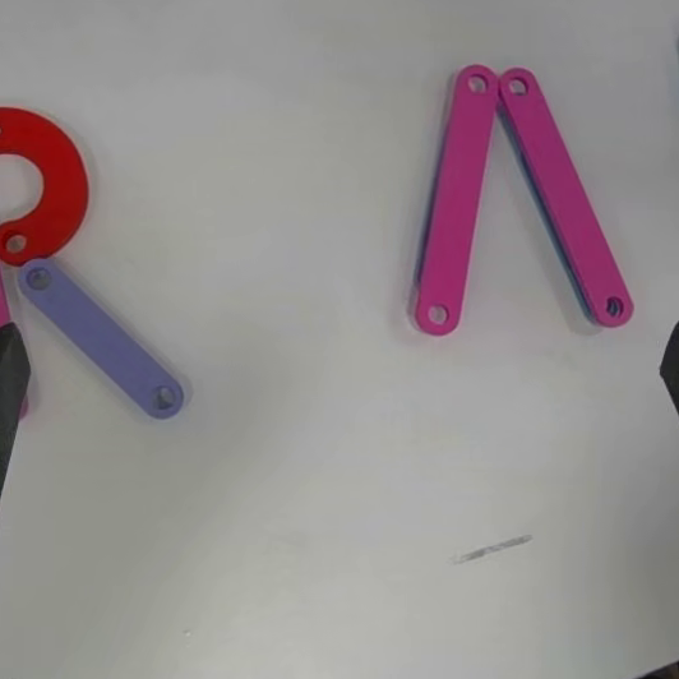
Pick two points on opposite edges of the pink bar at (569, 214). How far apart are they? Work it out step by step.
Actual span ≈ 13.2 cm
Edges: (508, 70), (617, 325)
Span in pixels = √((617 - 508)² + (325 - 70)²) = 277 px
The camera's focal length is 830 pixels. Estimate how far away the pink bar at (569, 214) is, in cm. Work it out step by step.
Distance from the camera = focal length · actual span / span in pixels = 830 · 13.2 / 277 = 39.6 cm
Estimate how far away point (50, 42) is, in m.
0.366
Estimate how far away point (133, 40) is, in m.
0.372
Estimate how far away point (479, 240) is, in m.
0.384
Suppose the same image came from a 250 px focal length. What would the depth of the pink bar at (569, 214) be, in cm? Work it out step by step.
Distance from the camera = focal length · actual span / span in pixels = 250 · 13.2 / 277 = 11.9 cm
